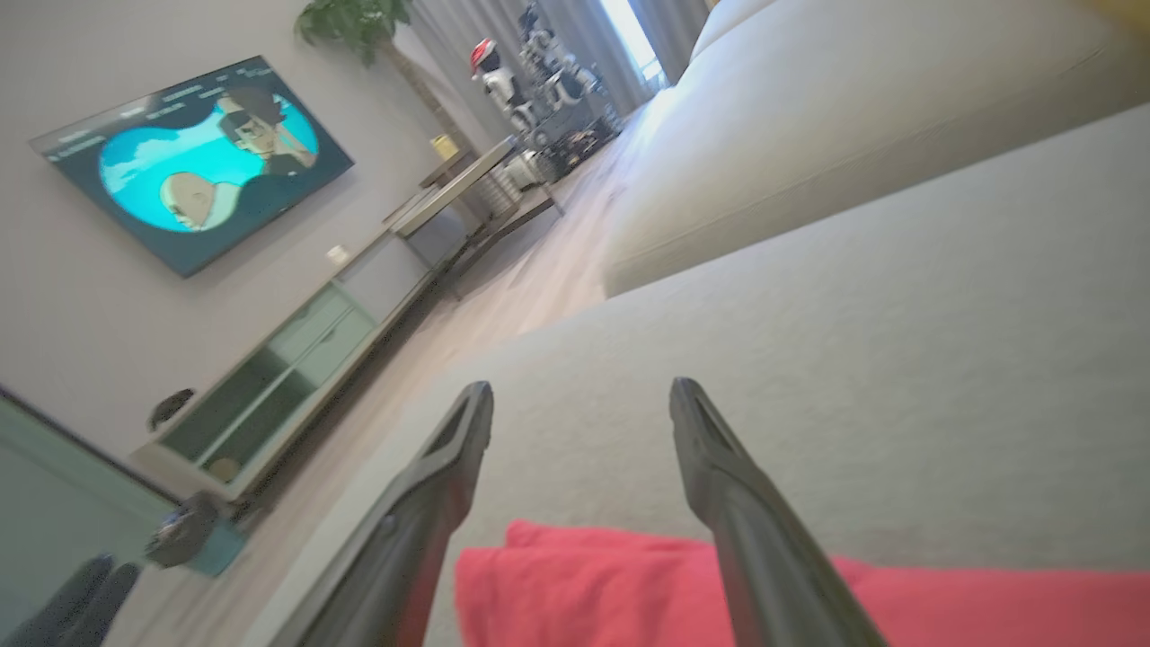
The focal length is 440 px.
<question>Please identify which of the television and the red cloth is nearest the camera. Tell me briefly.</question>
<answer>I'd say the red cloth.</answer>
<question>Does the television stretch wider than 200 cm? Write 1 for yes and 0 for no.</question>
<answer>0</answer>
